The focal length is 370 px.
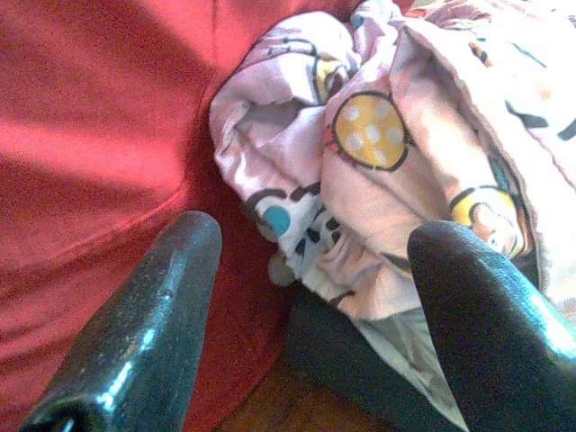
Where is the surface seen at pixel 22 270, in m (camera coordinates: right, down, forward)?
(-0.166, 0.034, 0.227)

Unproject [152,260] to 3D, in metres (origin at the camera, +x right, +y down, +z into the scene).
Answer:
(-0.027, 0.009, 0.073)

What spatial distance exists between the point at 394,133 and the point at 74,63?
0.744 ft

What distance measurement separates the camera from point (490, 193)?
9.92 inches

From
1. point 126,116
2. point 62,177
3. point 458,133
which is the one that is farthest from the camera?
point 458,133

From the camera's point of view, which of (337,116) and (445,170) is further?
(337,116)

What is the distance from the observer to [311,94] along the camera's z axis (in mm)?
342

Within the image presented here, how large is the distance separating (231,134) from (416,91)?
168 mm

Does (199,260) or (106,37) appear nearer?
(199,260)

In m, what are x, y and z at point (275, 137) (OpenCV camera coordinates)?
(-0.011, -0.074, 0.339)

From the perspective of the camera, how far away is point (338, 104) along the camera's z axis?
317 millimetres

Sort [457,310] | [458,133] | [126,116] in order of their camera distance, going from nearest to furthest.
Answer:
[457,310]
[126,116]
[458,133]

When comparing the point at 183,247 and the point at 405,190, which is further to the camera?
the point at 405,190

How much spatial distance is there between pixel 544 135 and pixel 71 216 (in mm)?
349

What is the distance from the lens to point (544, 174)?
0.879 feet

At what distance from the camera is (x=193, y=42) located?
242mm

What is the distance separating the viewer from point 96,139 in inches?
8.57

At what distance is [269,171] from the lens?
34.0 centimetres

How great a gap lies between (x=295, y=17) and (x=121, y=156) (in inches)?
9.86

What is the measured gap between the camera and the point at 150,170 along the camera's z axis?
27.8 centimetres

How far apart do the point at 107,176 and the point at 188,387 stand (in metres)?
0.197

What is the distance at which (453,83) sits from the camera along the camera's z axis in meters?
0.280

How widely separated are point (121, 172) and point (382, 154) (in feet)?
0.655
